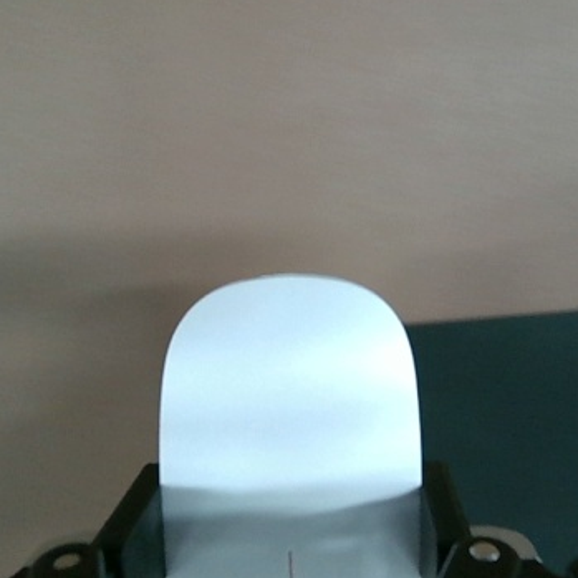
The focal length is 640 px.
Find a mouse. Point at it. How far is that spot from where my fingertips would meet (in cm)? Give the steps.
Where the fingertips would meet: at (296, 491), depth ~ 16.4 cm
Mouse: at (290, 424), depth ~ 14.2 cm
Forward = object depth - fingertip depth = 14.2 - 16.4 = -2.2 cm
Right of the fingertips ~ 0.0 cm
Down from the fingertips ~ -2.3 cm
Distance = sqrt(forward**2 + right**2 + down**2) = sqrt((-2.2)**2 + 0.0**2 + (-2.3)**2) = 3.2 cm
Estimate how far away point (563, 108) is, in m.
0.253
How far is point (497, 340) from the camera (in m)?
0.259
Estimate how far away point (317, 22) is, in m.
0.240
